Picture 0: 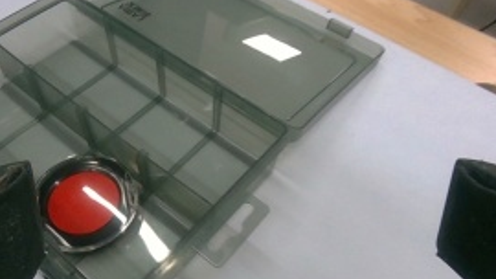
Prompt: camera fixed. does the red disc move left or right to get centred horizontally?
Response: right

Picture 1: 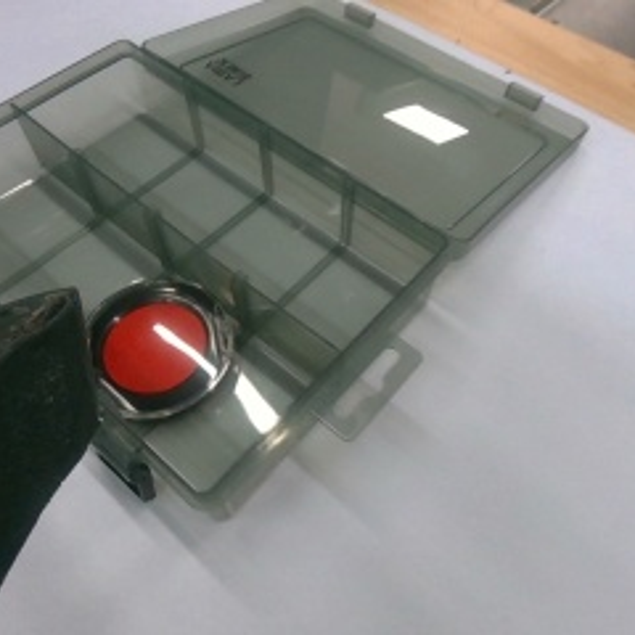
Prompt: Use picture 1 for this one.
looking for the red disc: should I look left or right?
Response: left

